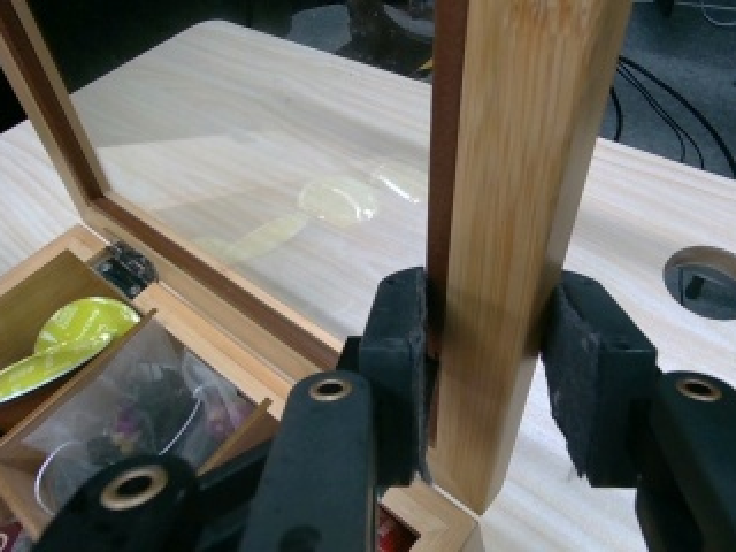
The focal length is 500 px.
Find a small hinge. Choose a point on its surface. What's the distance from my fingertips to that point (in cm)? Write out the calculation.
Where the fingertips would meet: at (482, 305), depth ≈ 11.2 cm
Small hinge: at (127, 270), depth ≈ 21.5 cm
Ahead = object depth − fingertip depth = 21.5 − 11.2 = 10.3 cm
Right of the fingertips ≈ -14.5 cm
Down from the fingertips ≈ -0.9 cm
Straight-line distance = √(ahead² + right² + down²) = √(10.3² + (-14.5)² + (-0.9)²) = 17.8 cm
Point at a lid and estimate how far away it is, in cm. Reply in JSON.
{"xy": [238, 143], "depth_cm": 38.8}
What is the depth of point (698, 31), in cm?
156.0
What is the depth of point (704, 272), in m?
0.286
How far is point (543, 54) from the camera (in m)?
0.061
